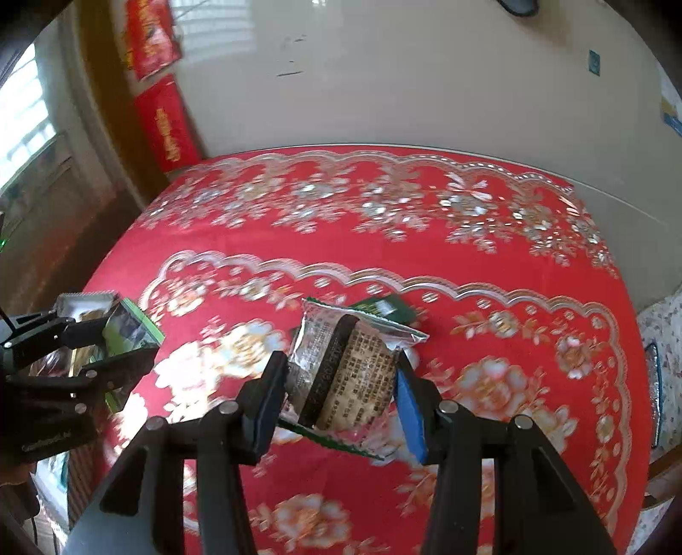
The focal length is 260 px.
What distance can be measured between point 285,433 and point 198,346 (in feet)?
0.384

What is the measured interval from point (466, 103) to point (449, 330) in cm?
38.3

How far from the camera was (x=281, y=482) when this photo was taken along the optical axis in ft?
0.469

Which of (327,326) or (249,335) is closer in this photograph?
(327,326)

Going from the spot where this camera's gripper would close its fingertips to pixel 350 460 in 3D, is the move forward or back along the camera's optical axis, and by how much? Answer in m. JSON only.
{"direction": "forward", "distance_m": 0.020}

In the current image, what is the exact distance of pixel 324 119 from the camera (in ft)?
1.367

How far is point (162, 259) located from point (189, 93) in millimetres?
412

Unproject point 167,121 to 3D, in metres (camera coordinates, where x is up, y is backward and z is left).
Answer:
(0.408, -0.444, 0.418)

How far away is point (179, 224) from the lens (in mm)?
354

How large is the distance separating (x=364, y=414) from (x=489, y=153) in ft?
1.585

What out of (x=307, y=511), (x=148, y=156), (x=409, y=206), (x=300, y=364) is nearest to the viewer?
(x=300, y=364)

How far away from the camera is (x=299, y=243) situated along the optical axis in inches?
11.13

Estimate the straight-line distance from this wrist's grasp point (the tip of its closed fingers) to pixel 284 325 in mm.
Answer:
104

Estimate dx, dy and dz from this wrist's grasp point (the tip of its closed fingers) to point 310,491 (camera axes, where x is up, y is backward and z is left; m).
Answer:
(-0.101, -0.009, 0.020)

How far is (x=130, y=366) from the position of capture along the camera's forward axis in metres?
0.117

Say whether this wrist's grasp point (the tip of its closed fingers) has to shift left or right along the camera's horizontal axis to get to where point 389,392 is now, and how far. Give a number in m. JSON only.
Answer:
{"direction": "right", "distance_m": 0.020}

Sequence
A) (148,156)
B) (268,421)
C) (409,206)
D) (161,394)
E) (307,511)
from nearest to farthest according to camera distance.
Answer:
1. (268,421)
2. (307,511)
3. (161,394)
4. (409,206)
5. (148,156)

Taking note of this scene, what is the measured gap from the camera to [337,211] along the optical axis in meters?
0.312

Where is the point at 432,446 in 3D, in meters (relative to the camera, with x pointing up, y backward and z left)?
(-0.044, -0.060, -0.026)

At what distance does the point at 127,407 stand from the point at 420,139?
0.573 metres

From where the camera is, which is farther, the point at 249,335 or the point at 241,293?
the point at 241,293

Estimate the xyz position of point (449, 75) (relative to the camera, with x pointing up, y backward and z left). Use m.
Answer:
(0.343, -0.291, -0.180)

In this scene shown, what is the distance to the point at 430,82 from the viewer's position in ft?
1.025

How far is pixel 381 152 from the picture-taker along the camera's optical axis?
1.339ft

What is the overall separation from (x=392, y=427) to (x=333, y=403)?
90 mm

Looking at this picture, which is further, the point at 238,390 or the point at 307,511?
the point at 238,390

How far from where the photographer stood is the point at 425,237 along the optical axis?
0.267m
